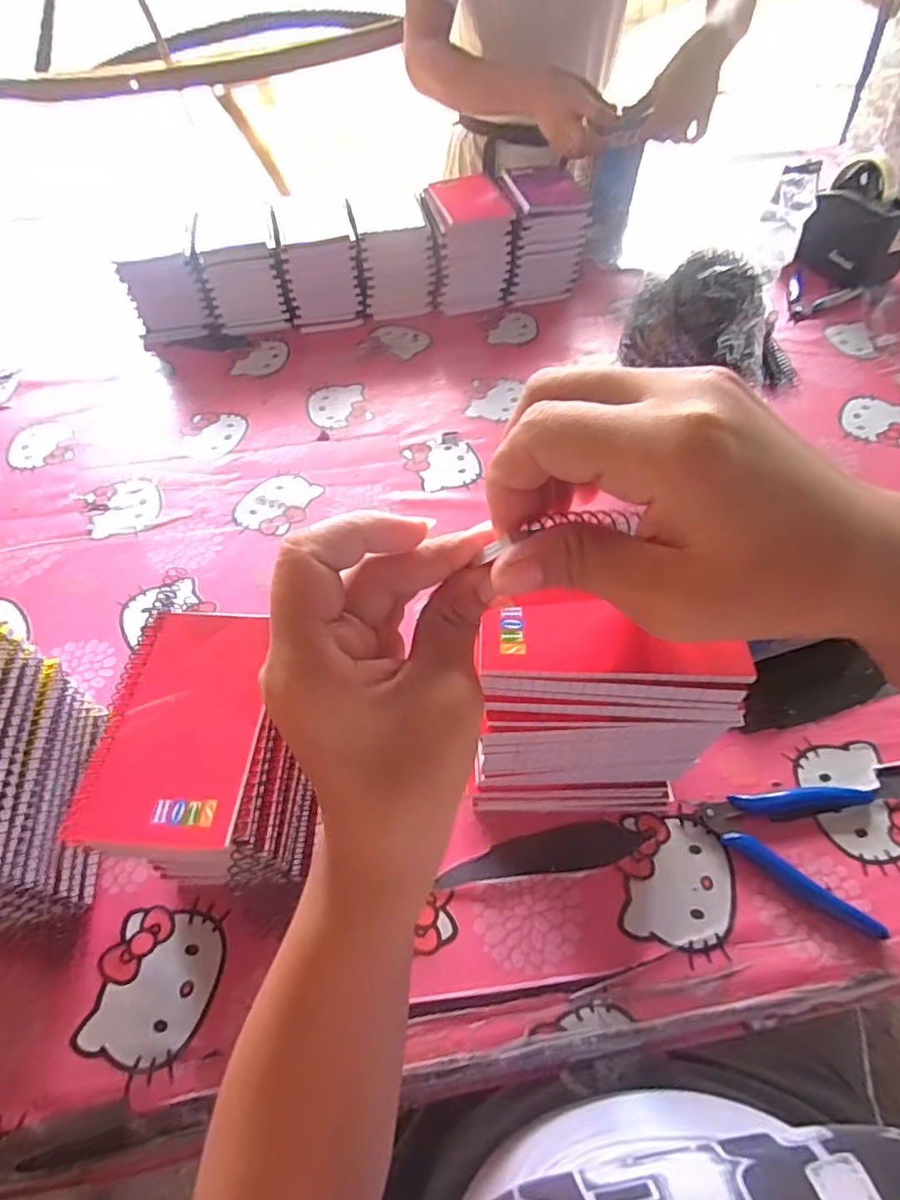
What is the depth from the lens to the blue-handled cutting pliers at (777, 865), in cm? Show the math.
Edge pixels: (699, 803), (871, 803)
Real size across the view ≈ 11.0 cm
Size in pixels = 871 - 699 = 172 px
Focal length ≈ 600 px
Depth = focal length · real size / size in pixels = 600 · 11.0 / 172 = 38.4 cm
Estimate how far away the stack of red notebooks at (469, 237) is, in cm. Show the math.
Edge pixels: (466, 177), (482, 311)
Real size across the view ≈ 17.9 cm
Size in pixels = √((482 - 466)² + (311 - 177)²) = 135 px
Depth = focal length · real size / size in pixels = 600 · 17.9 / 135 = 79.6 cm
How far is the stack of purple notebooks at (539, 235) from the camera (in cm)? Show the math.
Edge pixels: (542, 167), (549, 302)
Real size across the view ≈ 18.1 cm
Size in pixels = √((549 - 542)² + (302 - 167)²) = 135 px
Depth = focal length · real size / size in pixels = 600 · 18.1 / 135 = 80.4 cm
